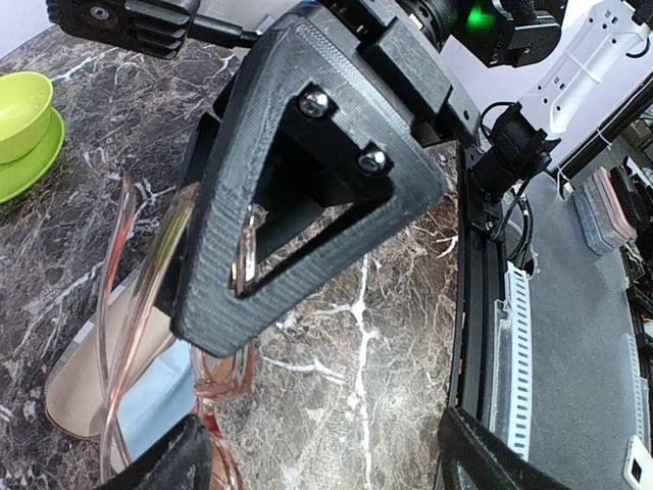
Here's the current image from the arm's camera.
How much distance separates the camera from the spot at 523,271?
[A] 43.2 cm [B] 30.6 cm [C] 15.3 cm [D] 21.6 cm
A
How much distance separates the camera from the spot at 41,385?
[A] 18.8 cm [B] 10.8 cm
A
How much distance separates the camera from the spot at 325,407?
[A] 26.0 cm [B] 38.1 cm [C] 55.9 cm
A
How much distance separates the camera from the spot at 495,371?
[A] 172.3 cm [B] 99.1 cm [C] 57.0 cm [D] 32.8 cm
D
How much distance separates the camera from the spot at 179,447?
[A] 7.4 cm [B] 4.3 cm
A
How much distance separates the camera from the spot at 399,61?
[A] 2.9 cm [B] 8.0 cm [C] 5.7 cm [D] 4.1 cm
B
